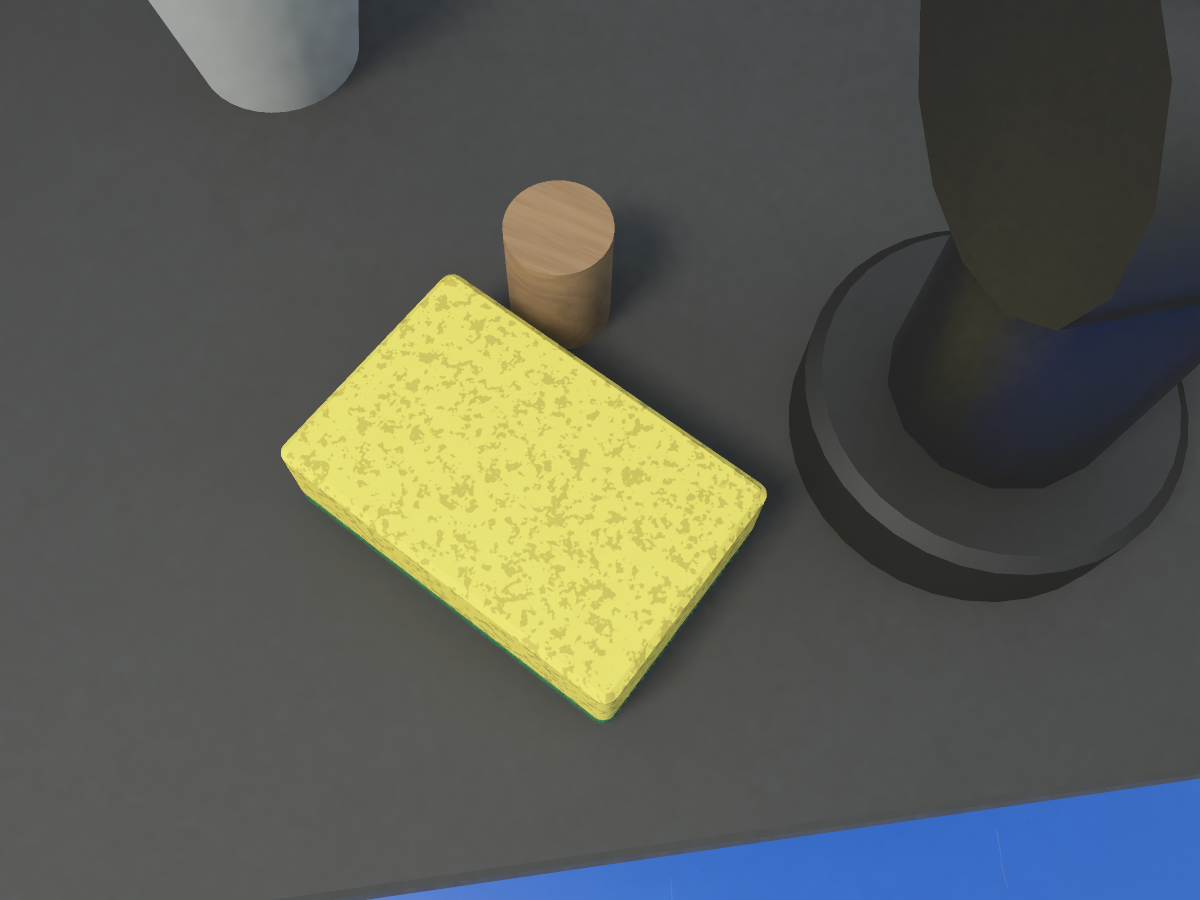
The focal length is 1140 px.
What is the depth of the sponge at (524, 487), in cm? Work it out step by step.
Actual size ≈ 11.5 cm
Edges: (360, 364), (691, 613)
Size in the image = √((691 - 360)² + (613 - 364)²) = 414 px
Distance from the camera = focal length · actual size / size in the image = 1140 · 11.5 / 414 = 31.7 cm
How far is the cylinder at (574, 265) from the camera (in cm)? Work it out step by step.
Actual size ≈ 3.1 cm
Edges: (506, 265), (612, 265)
Size in the image = 612 - 506 = 106 px
Distance from the camera = focal length · actual size / size in the image = 1140 · 3.1 / 106 = 33.3 cm
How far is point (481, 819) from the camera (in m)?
0.31
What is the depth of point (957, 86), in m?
0.22
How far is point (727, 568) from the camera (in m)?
0.34
